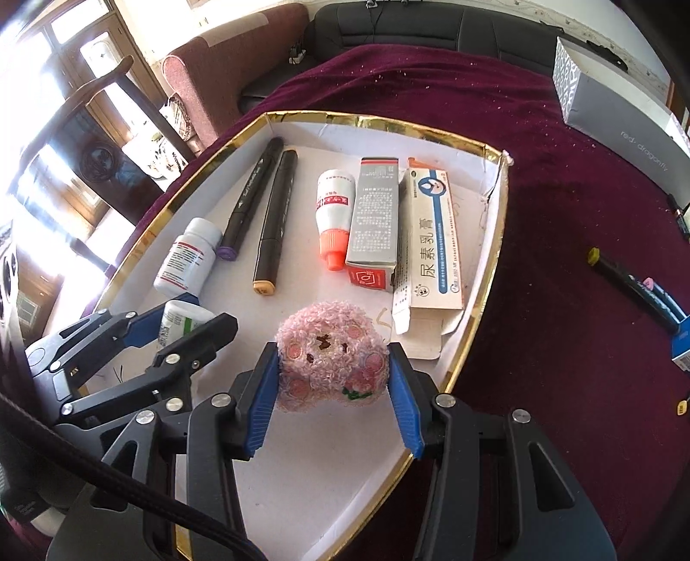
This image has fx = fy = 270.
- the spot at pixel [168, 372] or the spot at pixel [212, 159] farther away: the spot at pixel [212, 159]
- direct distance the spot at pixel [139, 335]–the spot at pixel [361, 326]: 0.128m
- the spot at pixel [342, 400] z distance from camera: 0.107m
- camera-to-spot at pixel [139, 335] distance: 0.125m
